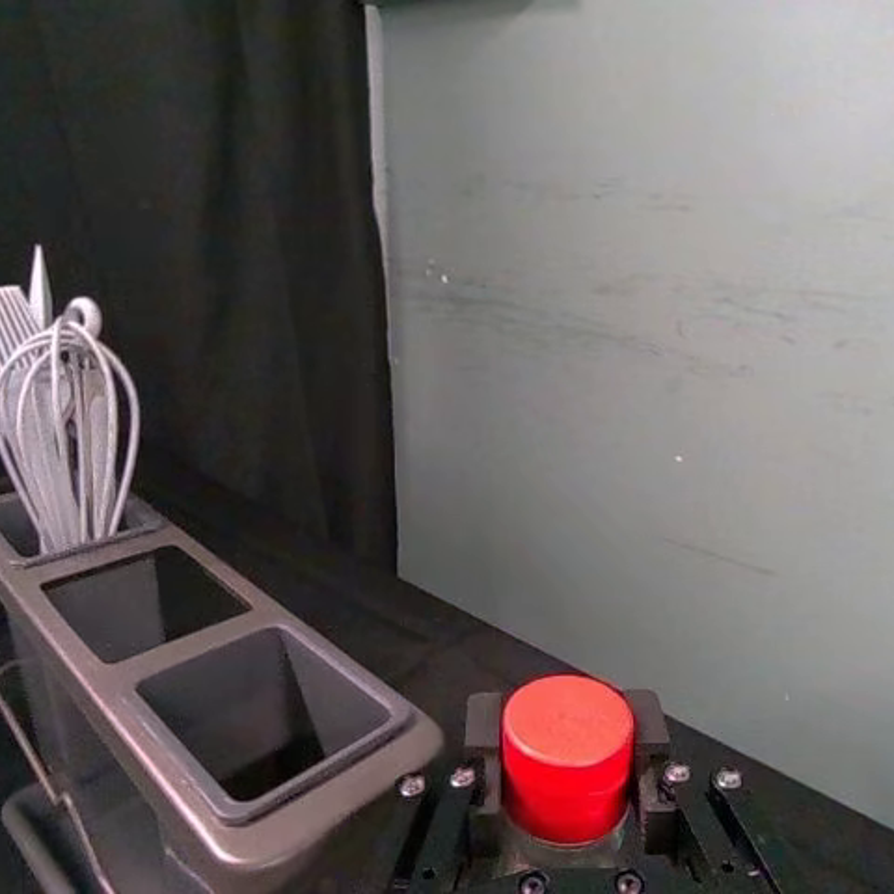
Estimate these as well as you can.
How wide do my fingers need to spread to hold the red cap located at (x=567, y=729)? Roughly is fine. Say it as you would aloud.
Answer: One inch.
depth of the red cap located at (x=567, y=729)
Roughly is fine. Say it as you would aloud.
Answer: Five inches.
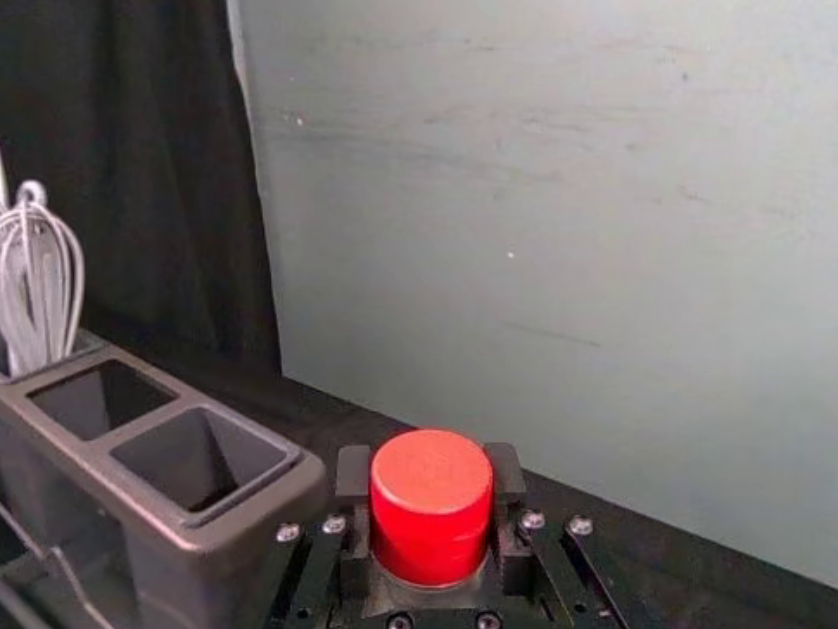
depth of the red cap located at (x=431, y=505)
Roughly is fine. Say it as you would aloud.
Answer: Five inches.
